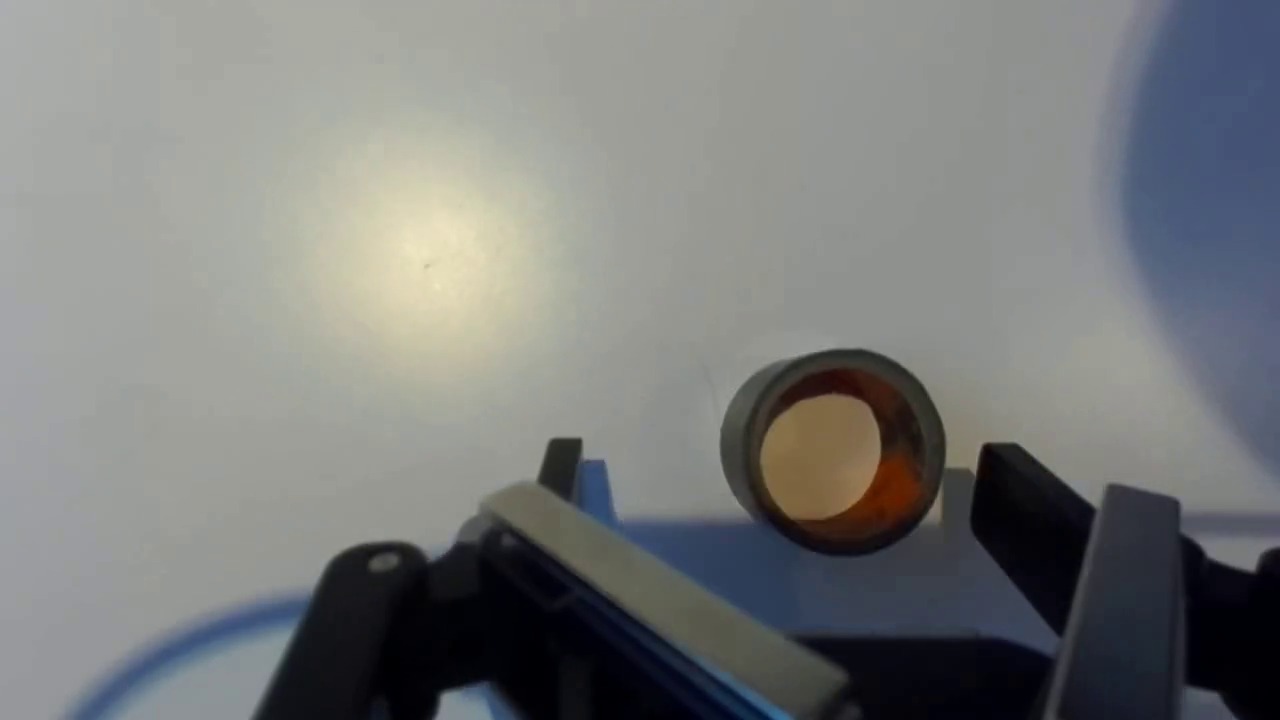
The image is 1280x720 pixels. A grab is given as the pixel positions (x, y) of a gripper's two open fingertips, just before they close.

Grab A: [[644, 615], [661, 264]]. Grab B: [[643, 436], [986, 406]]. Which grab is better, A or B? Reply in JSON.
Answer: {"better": "B", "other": "misses"}

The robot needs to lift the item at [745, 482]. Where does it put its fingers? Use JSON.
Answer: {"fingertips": [[803, 591], [837, 305]]}

